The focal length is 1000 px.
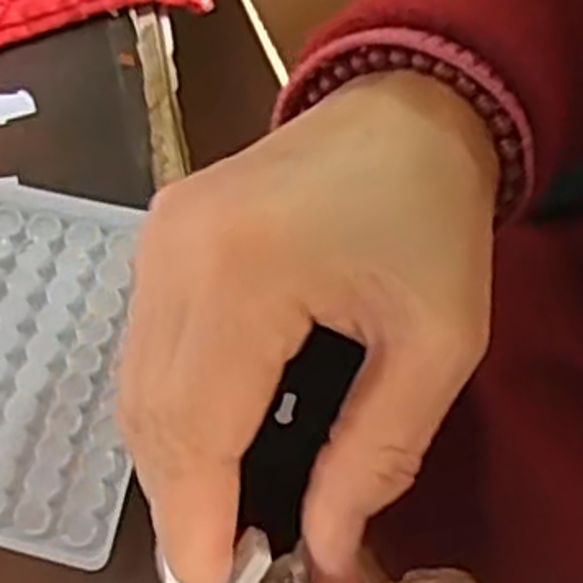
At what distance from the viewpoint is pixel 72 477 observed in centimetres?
34.2

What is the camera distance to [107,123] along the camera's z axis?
400 millimetres

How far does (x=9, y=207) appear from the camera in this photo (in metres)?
0.385

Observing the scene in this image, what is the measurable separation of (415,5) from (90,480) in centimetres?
19.1

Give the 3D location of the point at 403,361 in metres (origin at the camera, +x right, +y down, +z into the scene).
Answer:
(0.024, 0.015, 0.212)

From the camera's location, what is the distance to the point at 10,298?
14.52 inches

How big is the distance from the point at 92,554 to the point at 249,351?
162mm

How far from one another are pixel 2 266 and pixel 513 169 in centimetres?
20.7

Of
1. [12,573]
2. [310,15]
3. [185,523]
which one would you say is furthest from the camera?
[310,15]

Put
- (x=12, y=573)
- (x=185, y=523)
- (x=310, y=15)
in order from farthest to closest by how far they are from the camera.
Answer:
1. (x=310, y=15)
2. (x=12, y=573)
3. (x=185, y=523)

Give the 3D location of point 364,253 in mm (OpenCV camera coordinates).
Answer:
(15, -8, 208)

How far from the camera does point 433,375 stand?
0.213 m

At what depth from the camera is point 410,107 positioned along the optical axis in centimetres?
23.6

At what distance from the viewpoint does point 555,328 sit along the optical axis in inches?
14.89

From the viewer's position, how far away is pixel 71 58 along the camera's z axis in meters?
0.413

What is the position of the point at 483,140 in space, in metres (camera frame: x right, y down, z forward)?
(0.045, -0.035, 0.239)

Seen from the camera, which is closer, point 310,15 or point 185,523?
point 185,523

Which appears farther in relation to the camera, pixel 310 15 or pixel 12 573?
pixel 310 15

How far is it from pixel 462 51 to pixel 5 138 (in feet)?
0.733

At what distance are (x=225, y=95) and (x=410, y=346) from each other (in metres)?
0.670

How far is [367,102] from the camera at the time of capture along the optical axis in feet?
0.782
